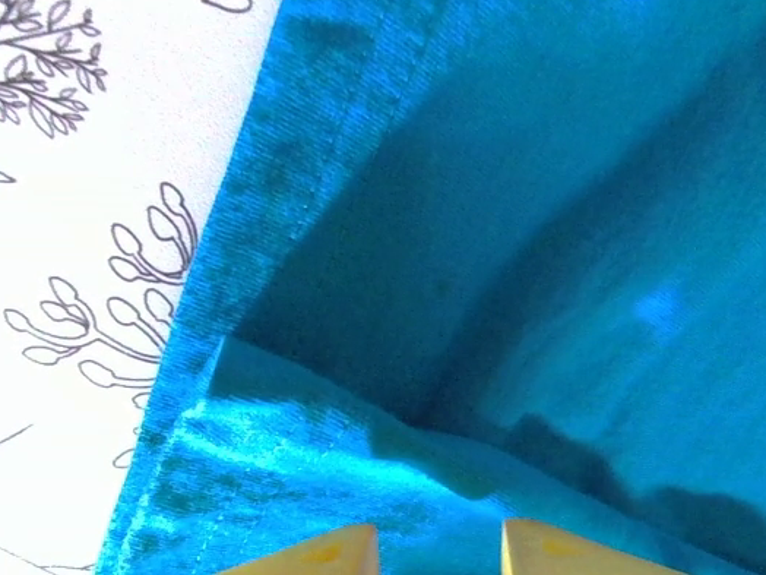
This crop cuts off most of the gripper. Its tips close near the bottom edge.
- For alignment with the blue cloth at (544, 256), what lateral step should the arm take?
- Right: 1.8cm
- Point the gripper at the blue cloth at (544, 256): going by the camera picture, up or down?
- Up
- how far till the fingertips are even with the blue cloth at (544, 256)
- 2.9cm
